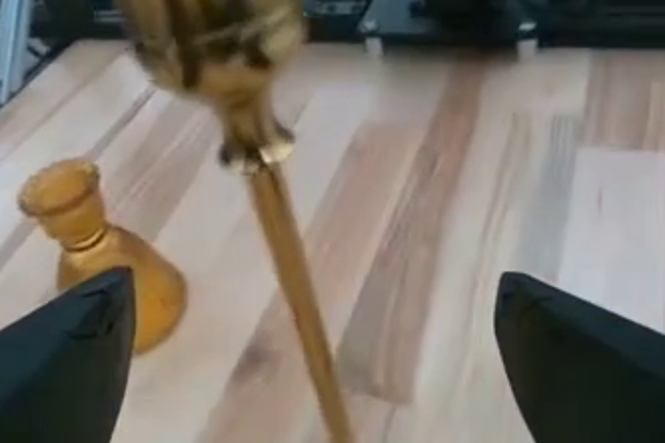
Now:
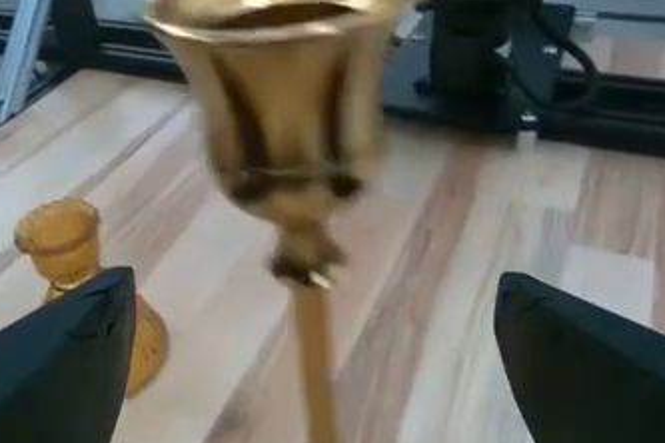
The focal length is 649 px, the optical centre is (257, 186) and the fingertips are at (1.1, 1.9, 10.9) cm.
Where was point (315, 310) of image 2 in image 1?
[273, 192]
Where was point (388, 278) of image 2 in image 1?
[397, 202]
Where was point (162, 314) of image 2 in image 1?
[177, 266]
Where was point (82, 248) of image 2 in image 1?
[86, 204]
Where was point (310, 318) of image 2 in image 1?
[269, 201]
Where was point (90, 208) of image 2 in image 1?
[90, 166]
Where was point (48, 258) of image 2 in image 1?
[56, 218]
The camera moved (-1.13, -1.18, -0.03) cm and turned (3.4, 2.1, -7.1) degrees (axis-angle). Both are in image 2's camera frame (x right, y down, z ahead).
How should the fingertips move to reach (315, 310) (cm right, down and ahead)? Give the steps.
In image 1: (273, 192)
Lens distortion: small
Without the rotation = (273, 192) rotated by (-3.4, -2.1, 7.1) degrees = (246, 231)
Disparity in y = 231 - 310 = -79 px
Pixels from centre = 231 - 186 = 45 px
Depth = (focal length · move down - pixels from centre · move ahead) / disparity = (649 · (-1.18) - 45 · (-0.03)) / (-79) = (-765.82 - (-1.35)) / (-79) = -764.47 / (-79) = 9.7 cm
Right of the camera = (x - centre x) · depth / focal length = (315 - 257) · 9.7 / 649 = 0.9 cm
Down from the camera = (y - centre y) · depth / focal length = (310 - 186) · 9.7 / 649 = 1.9 cm
From the fingertips = (right, down, depth) - fingertips = (0.9, 1.9, 9.7) - (1.1, 1.9, 10.9) = (-0.2, 0.0, -1.2) cm
Between the fingers? yes
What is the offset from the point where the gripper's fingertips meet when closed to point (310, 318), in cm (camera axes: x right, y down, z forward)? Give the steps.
In image 1: (269, 201)
Lens distortion: small
Without the rotation = (269, 201) rotated by (-3.4, -2.1, 7.1) degrees = (241, 239)
Disparity in y = 239 - 318 = -79 px
Pixels from centre = 239 - 186 = 53 px
Depth = (focal length · move down - pixels from centre · move ahead) / disparity = (649 · (-1.18) - 53 · (-0.03)) / (-79) = (-765.82 - (-1.59)) / (-79) = -764.23 / (-79) = 9.7 cm
Right of the camera = (x - centre x) · depth / focal length = (310 - 257) · 9.7 / 649 = 0.8 cm
Down from the camera = (y - centre y) · depth / focal length = (318 - 186) · 9.7 / 649 = 2.0 cm
From the fingertips = (right, down, depth) - fingertips = (0.8, 2.0, 9.7) - (1.1, 1.9, 10.9) = (-0.3, 0.1, -1.2) cm
Between the fingers? yes
